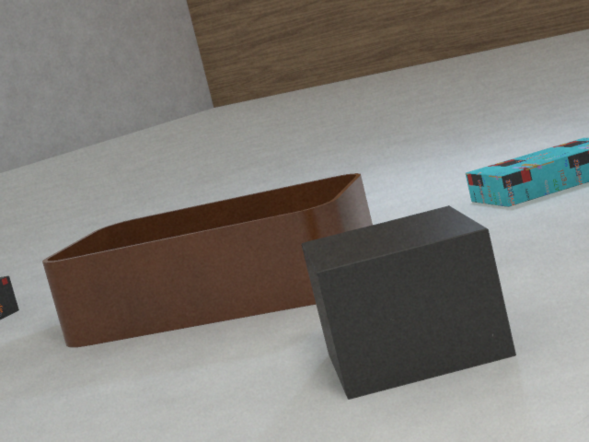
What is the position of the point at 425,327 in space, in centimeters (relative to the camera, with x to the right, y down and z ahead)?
(8.8, 7.2, 77.8)

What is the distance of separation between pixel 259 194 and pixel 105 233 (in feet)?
0.597

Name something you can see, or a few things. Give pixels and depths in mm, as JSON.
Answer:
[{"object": "box", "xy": [409, 300], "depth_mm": 775}]

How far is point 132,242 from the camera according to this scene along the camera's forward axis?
131.0 cm

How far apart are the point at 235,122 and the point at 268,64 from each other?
1.314 m

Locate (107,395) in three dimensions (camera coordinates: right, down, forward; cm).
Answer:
(-15.2, 14.2, 94.1)

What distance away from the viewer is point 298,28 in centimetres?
511.1

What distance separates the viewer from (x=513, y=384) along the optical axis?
73.3 centimetres

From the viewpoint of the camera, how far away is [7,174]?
168.43 inches

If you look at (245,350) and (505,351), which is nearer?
(505,351)

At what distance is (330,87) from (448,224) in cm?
401.1

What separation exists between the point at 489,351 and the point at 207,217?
1.829 ft

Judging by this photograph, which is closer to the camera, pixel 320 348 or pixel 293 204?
pixel 320 348

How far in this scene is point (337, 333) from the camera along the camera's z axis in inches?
30.47

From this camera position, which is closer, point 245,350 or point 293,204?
point 245,350

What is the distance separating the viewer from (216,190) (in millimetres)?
2168

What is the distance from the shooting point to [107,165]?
349.9cm

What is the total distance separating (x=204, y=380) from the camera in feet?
2.998
